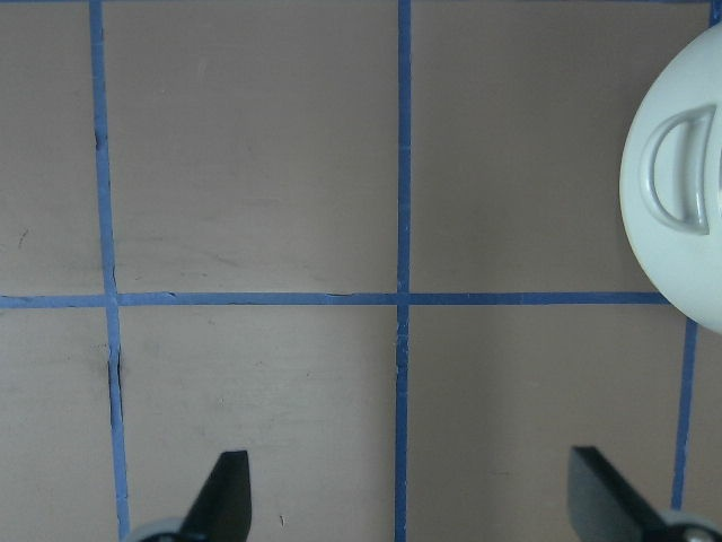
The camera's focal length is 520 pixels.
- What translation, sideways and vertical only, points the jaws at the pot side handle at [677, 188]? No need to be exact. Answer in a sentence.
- Aiming the tool tip at the pot side handle at [677, 188] without moving forward requires 177 millimetres right and 92 millimetres up.
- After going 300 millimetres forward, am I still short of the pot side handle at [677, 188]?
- Nope
